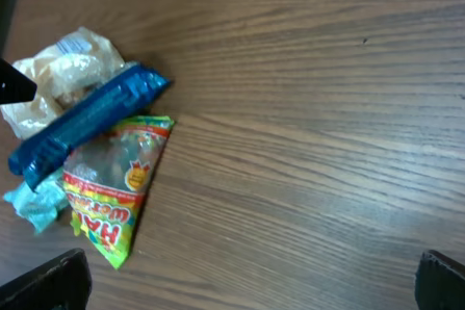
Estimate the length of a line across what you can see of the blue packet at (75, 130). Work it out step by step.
True size ≈ 17.9 cm
Endpoints: (17, 174), (155, 71)
Size in the image = √((155 - 17)² + (174 - 71)²) = 172 px
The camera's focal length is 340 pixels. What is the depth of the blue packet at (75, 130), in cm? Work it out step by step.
Depth = focal length × true size / size in the image = 340 × 17.9 / 172 = 35.4 cm
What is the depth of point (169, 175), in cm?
36.9
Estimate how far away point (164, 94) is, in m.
0.390
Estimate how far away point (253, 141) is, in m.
0.330
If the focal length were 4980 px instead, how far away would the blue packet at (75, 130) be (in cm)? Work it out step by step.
Depth = focal length × true size / size in the image = 4980 × 17.9 / 172 = 518.3 cm
